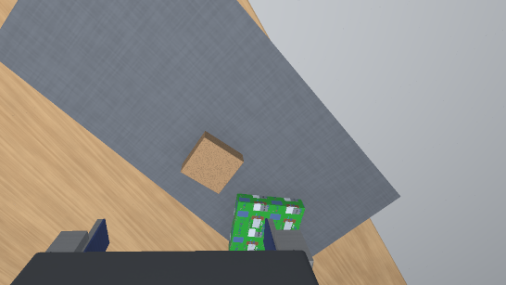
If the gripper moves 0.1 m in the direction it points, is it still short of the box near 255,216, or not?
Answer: yes
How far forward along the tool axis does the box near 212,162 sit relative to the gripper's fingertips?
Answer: roughly 0.297 m
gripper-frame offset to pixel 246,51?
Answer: right 0.067 m; up 0.084 m; forward 0.324 m
